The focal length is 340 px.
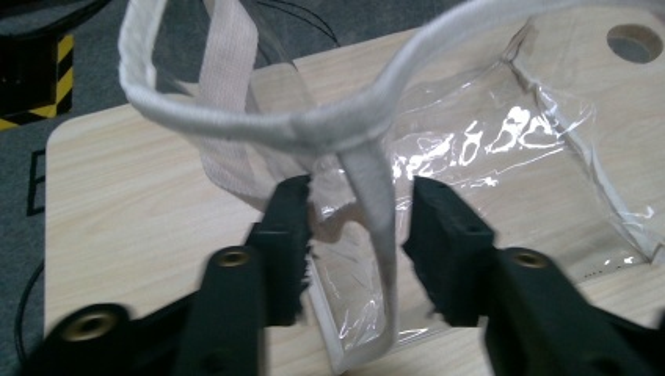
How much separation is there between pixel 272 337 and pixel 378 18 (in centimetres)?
119.9

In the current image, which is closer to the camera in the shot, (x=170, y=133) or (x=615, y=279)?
(x=615, y=279)

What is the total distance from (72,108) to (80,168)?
1027mm

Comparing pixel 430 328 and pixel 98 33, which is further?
pixel 98 33

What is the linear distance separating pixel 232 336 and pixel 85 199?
11.61 inches

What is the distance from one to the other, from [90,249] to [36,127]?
43.79 inches

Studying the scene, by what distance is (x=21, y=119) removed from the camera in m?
1.059

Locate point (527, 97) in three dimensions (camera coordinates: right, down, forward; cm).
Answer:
(17.7, -8.2, 30.7)

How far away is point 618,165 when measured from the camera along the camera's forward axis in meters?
0.279

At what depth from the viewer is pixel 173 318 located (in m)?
0.064

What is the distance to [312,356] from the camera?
0.232 m

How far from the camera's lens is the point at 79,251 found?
0.262 meters

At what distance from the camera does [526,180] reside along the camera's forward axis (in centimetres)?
27.6

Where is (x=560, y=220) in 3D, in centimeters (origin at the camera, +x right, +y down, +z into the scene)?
(17.7, 2.5, 26.3)

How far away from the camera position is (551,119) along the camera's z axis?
0.975 feet

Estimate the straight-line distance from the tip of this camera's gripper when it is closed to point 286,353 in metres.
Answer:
0.165

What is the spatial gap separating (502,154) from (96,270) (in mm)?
337

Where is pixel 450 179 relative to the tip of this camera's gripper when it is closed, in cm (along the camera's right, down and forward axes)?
(8.7, -1.5, 16.5)

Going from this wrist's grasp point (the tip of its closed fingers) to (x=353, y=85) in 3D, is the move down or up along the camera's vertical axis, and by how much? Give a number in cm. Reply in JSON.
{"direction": "up", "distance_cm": 10.3}

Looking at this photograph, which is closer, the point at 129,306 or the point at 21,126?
the point at 129,306

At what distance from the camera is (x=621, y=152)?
0.930 feet

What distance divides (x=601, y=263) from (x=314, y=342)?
21.8 centimetres

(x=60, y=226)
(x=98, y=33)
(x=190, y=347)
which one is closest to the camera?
(x=190, y=347)

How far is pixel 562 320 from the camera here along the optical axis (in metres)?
0.054

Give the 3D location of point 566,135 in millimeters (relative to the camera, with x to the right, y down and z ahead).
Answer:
(202, -45, 291)

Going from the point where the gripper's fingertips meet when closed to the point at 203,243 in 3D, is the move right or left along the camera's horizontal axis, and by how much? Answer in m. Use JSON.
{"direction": "left", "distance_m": 0.110}

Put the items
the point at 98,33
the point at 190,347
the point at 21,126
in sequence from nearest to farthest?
the point at 190,347, the point at 21,126, the point at 98,33
